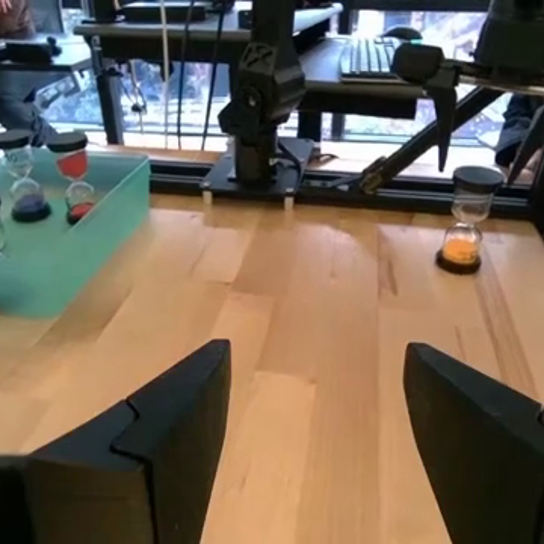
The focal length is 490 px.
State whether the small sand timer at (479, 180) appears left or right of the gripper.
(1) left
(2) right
(2)
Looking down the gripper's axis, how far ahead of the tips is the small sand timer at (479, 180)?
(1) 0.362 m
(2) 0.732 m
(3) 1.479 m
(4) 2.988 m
(1)
